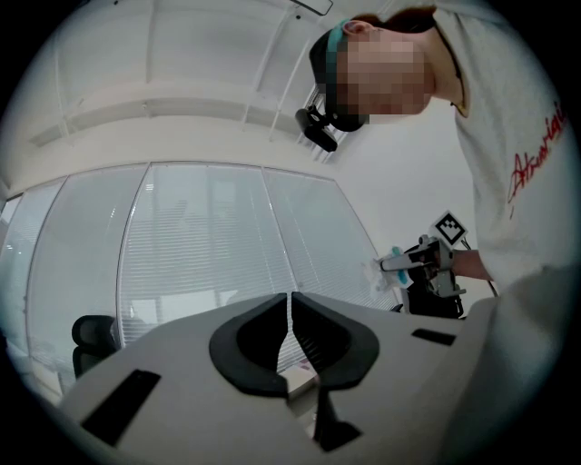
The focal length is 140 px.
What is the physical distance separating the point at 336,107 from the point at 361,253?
4.658 ft

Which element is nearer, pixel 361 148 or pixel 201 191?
pixel 201 191

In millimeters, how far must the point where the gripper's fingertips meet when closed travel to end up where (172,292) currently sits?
832

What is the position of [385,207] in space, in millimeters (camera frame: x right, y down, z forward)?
(1144, -275, 1437)

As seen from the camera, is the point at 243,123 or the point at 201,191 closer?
the point at 201,191

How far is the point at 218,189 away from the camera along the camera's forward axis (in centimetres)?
101.3

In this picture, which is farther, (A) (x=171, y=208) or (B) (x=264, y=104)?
(B) (x=264, y=104)

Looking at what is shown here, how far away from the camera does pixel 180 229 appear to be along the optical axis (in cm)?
74.2

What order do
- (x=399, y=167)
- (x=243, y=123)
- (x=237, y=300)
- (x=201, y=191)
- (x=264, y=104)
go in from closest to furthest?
(x=237, y=300) → (x=201, y=191) → (x=399, y=167) → (x=264, y=104) → (x=243, y=123)

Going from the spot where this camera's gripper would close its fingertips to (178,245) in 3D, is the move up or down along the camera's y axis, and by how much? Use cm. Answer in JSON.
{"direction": "down", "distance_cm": 3.9}

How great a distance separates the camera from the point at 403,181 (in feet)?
4.154

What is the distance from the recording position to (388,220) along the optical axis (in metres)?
1.396

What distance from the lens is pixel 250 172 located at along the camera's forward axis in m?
1.265

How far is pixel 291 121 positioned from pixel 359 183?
1.484 meters

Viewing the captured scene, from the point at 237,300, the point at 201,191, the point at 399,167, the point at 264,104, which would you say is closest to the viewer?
the point at 237,300

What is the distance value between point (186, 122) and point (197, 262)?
6.218ft

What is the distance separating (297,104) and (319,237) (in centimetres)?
200.4

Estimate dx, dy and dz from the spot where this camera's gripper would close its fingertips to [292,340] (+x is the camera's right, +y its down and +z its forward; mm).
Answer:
(9, 608, 585)

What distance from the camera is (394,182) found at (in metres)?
1.354

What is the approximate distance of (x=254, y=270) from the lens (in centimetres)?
83.1

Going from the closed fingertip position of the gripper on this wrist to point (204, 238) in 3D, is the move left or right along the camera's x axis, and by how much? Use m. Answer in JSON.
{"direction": "left", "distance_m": 0.550}

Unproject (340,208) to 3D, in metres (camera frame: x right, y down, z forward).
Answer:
(0.615, -0.266, 1.583)

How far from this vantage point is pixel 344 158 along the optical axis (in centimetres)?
200.0

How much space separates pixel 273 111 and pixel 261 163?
1014mm

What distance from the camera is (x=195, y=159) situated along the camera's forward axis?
104.3 cm

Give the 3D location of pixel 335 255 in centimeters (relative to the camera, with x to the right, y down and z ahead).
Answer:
(40.3, 22.4, 116.6)

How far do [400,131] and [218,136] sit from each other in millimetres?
2286
